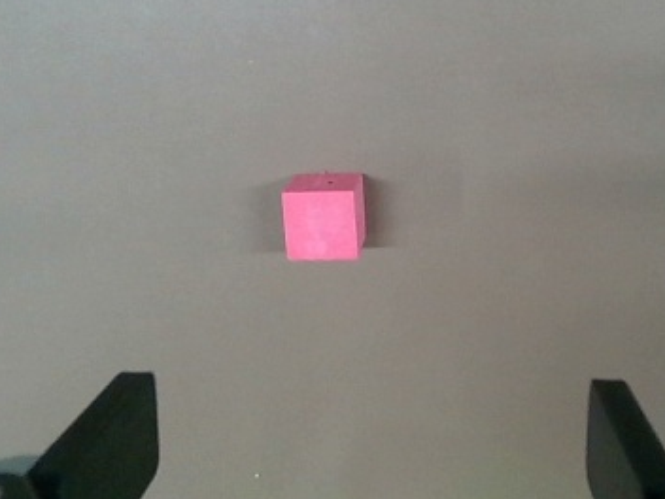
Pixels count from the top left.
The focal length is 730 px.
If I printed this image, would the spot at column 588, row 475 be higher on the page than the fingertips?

No.

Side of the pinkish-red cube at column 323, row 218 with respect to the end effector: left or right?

To grasp the pinkish-red cube at column 323, row 218, the jaws have to slide left.

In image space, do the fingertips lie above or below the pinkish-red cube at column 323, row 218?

The fingertips appear below the pinkish-red cube at column 323, row 218 in the shot.

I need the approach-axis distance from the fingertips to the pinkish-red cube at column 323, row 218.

To be level with the pinkish-red cube at column 323, row 218, the gripper must still advance 436 mm.

